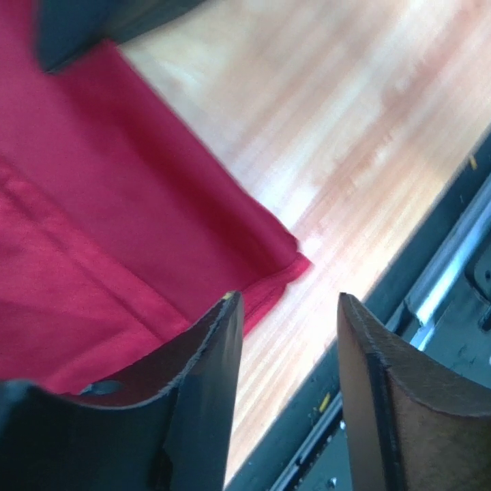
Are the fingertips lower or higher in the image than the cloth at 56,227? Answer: The fingertips are lower in the image.
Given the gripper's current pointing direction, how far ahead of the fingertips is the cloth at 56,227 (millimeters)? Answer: Around 63 millimeters forward.
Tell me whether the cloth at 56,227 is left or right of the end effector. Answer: Hmm, left.
